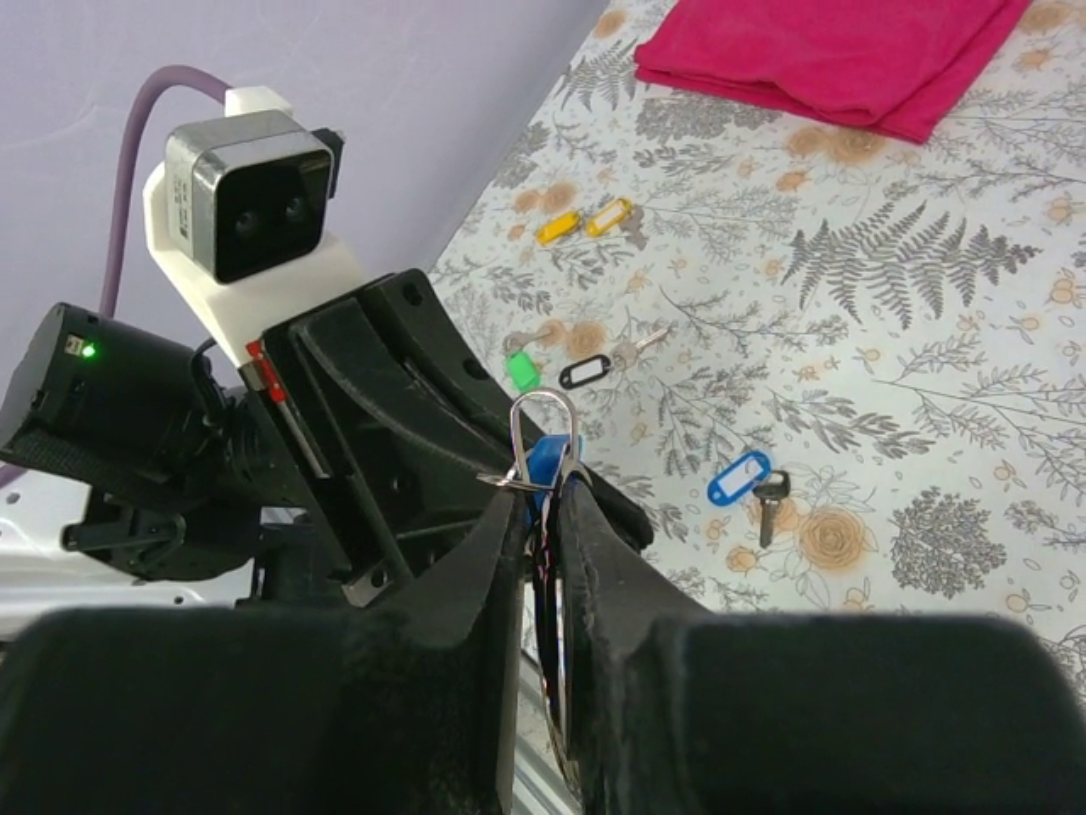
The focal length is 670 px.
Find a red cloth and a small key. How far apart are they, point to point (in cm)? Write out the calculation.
Red cloth: pixel (884, 67), depth ≈ 49.9 cm
Small key: pixel (774, 488), depth ≈ 43.8 cm
Offset across the image ≈ 33.0 cm
Depth offset = 49.9 - 43.8 = 6.1 cm
Straight-line distance = √(offset across the image² + depth offset²) = √(33.0² + 6.1²) = 33.6 cm
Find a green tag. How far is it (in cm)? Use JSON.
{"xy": [521, 369], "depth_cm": 59.6}
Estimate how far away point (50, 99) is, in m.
0.52
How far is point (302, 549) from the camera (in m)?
0.45
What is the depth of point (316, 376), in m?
0.20
